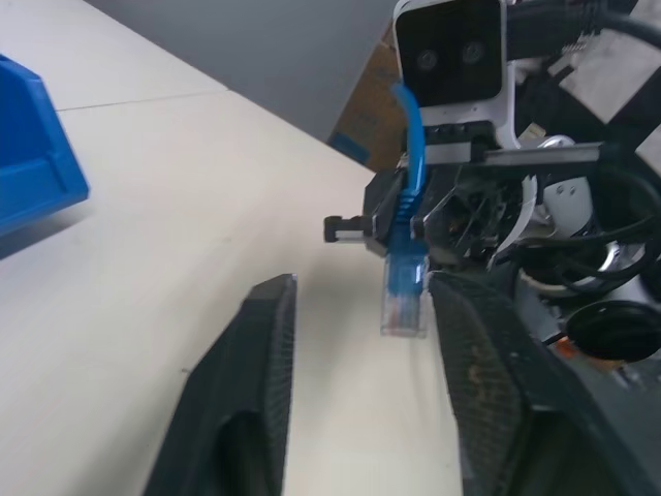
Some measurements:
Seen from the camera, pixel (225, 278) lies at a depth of 26.0 centimeters.
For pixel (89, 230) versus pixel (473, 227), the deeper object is pixel (89, 230).
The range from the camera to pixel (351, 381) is 24.8 centimeters.
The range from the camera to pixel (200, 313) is 22.7 centimeters.
